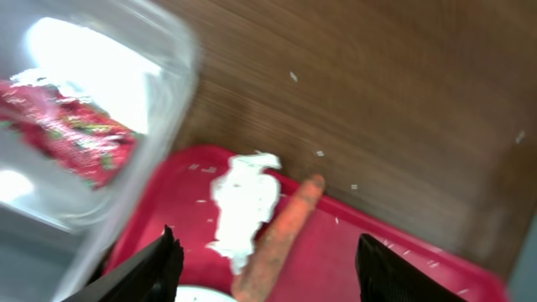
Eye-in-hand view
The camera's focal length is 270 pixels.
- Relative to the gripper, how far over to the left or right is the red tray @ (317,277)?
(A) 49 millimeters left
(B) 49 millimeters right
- B
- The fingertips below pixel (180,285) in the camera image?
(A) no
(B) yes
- A
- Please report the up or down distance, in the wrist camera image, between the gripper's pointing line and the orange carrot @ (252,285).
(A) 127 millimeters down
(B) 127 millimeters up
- A
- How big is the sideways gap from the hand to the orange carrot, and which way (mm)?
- 13 millimeters left
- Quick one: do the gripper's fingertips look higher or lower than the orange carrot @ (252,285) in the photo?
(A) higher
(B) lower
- A
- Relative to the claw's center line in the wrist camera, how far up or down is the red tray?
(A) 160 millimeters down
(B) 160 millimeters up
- A
